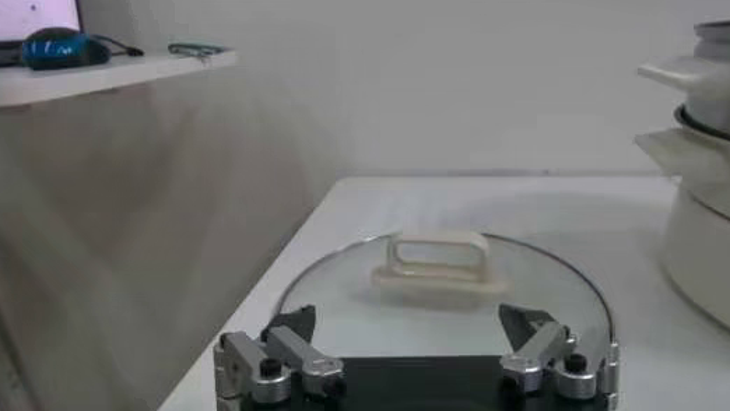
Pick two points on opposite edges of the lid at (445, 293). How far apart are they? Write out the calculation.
Real size ≈ 28.8 cm
Edge pixels: (282, 297), (597, 290)
Size in pixels = sqrt((597 - 282)^2 + (297 - 290)^2) = 315 px
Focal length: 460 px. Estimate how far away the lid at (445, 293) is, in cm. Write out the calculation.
Distance from the camera = focal length * real size / size in pixels = 460 * 28.8 / 315 = 42.1 cm
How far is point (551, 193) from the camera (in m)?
0.639
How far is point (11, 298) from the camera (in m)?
0.994
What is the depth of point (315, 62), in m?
0.705
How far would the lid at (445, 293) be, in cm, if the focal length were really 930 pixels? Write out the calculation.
Distance from the camera = focal length * real size / size in pixels = 930 * 28.8 / 315 = 85.0 cm
